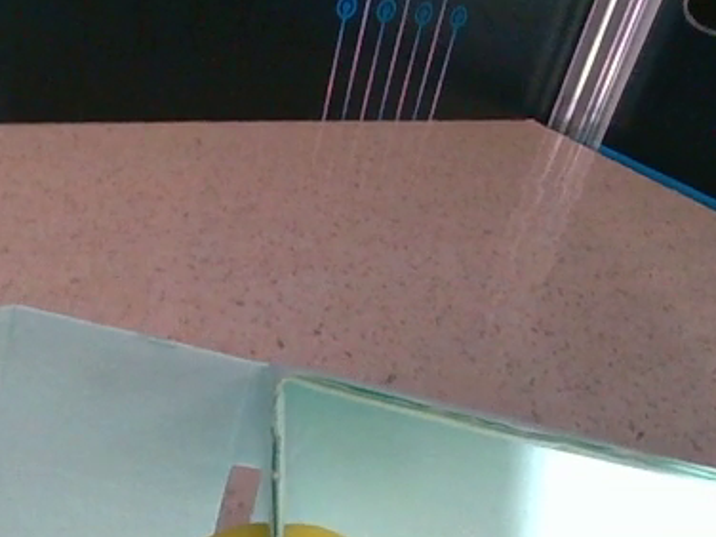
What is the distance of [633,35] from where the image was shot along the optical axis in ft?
2.250

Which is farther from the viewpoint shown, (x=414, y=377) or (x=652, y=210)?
(x=652, y=210)

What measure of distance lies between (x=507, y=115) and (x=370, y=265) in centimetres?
37.0

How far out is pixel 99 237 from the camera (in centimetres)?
34.4

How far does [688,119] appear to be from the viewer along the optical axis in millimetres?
670

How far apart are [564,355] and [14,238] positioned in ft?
0.848

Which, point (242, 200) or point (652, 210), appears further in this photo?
point (652, 210)

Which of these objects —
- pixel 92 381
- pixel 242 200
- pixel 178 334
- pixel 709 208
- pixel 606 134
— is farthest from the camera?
pixel 606 134

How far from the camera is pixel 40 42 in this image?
0.426 m

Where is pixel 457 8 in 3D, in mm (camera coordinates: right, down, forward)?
(77, -205, 606)

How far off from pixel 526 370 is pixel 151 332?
163 mm

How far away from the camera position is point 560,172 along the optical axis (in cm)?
60.1

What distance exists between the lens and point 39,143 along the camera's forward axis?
0.422 metres

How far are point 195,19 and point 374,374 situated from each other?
293 mm

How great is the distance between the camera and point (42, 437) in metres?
0.111

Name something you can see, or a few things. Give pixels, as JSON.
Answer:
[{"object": "card", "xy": [277, 490]}]

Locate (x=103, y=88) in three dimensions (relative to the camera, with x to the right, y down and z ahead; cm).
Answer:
(-16.3, -11.5, 46.3)

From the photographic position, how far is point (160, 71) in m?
0.480
